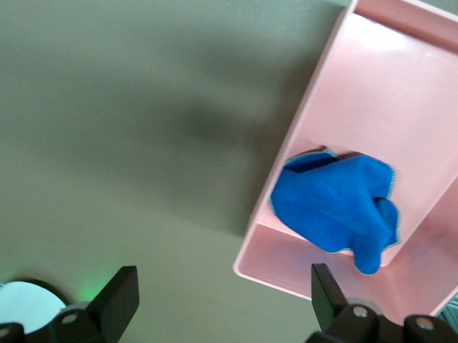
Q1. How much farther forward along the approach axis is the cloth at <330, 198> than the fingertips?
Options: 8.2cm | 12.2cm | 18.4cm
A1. 18.4cm

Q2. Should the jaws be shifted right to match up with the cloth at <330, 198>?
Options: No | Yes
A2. Yes

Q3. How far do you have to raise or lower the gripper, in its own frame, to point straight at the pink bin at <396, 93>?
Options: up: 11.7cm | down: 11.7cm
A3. up: 11.7cm

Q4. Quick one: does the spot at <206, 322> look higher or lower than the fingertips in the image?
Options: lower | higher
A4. lower

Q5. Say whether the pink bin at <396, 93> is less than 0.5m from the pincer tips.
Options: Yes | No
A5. Yes

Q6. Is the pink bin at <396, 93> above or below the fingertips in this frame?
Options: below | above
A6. above

